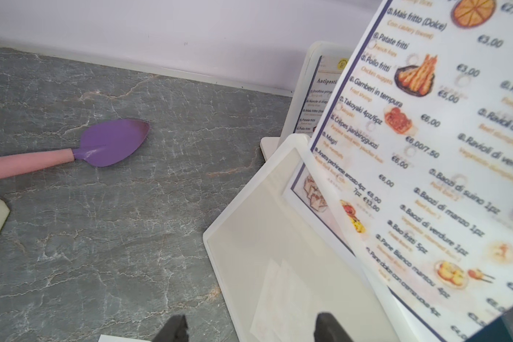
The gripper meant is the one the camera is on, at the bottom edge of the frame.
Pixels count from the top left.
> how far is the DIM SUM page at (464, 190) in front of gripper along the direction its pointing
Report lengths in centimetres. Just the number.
5.7
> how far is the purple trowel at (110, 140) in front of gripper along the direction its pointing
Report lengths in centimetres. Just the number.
31.0
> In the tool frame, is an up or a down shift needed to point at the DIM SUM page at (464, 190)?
up
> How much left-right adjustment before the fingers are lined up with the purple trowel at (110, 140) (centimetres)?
21.0 left
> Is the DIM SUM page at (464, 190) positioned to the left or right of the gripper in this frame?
right
